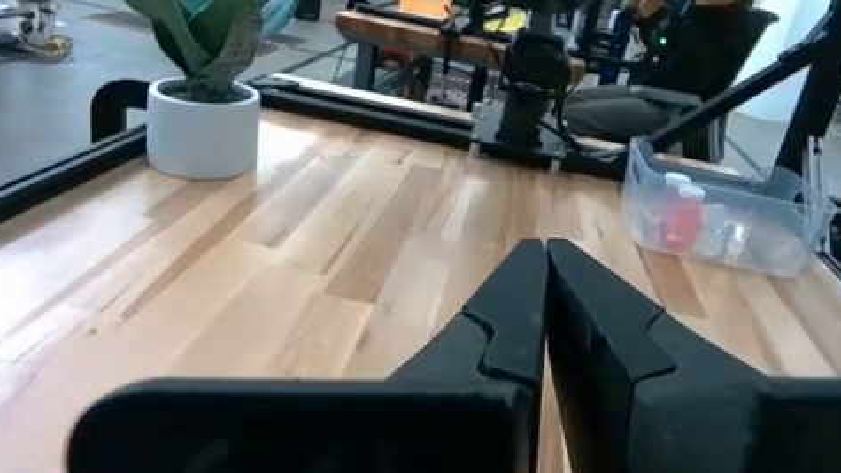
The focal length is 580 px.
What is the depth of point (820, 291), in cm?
58.4
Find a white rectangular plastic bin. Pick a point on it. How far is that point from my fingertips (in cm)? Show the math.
Where the fingertips would meet: pixel (554, 268), depth ≈ 11.0 cm
White rectangular plastic bin: pixel (763, 231), depth ≈ 59.8 cm
Ahead = object depth − fingertip depth = 59.8 − 11.0 = 48.8 cm
Right of the fingertips ≈ 26.5 cm
Down from the fingertips ≈ 4.7 cm
Total distance = √(ahead² + right² + down²) = √(48.8² + 26.5² + 4.7²) = 55.7 cm
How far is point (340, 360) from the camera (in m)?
0.358
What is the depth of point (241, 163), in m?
0.571
